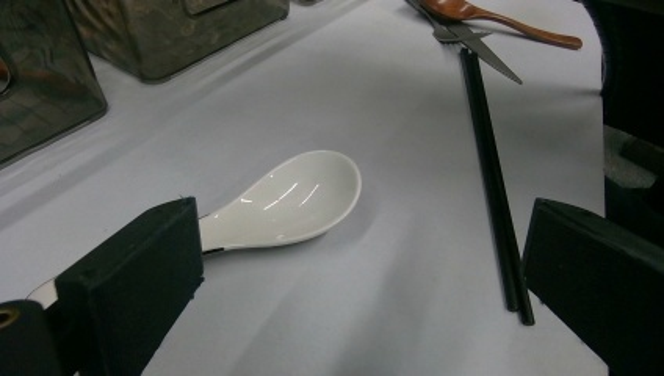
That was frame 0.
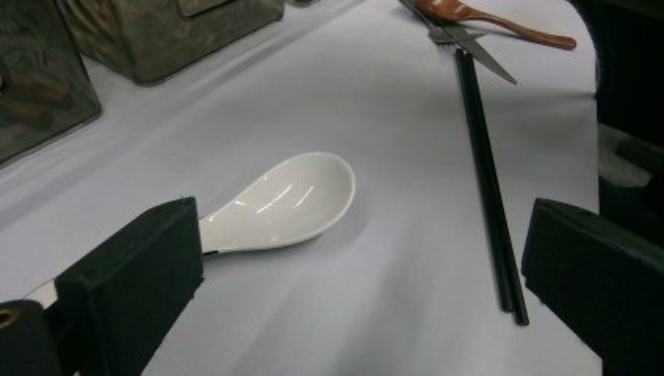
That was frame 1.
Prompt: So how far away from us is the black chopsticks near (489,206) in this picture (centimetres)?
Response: 19

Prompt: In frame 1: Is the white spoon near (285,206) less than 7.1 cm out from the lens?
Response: no

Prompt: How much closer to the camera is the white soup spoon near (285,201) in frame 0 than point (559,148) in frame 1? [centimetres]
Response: 8

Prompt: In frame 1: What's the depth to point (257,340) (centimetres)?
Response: 13

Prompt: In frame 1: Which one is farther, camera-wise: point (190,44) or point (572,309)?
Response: point (190,44)

